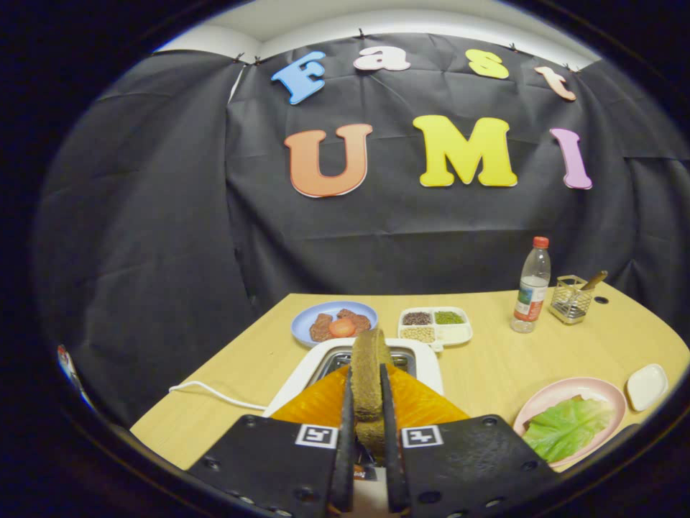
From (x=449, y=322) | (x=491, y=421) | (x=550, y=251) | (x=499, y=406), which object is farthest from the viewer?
(x=550, y=251)

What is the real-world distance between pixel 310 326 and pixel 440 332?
296mm

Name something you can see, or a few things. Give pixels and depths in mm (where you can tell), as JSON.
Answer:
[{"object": "wire holder", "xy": [571, 298]}, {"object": "blue plate", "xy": [313, 316], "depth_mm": 570}, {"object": "white cord", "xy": [213, 392]}, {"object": "orange sheet", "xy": [417, 404], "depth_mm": 83}, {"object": "leafy greens", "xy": [566, 426]}, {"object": "pink plate", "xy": [586, 392]}]

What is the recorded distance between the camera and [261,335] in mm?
521

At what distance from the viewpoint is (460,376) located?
0.992 feet

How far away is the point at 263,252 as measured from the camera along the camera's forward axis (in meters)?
0.82

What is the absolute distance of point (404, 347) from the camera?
0.20 metres

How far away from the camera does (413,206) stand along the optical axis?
70.7 cm

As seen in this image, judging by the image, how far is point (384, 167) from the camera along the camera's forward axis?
699 millimetres

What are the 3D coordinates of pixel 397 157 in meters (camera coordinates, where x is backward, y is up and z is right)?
(-0.682, 0.387, 0.160)

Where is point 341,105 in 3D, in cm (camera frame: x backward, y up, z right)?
(-66.9, 64.5, -3.9)

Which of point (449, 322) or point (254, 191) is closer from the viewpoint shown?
point (449, 322)

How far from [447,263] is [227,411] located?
30.26 inches

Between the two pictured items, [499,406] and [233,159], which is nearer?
[499,406]

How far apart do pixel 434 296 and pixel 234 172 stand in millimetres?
841

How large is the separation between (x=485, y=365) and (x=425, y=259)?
478 millimetres

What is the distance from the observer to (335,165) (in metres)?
0.73

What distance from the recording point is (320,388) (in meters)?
0.10
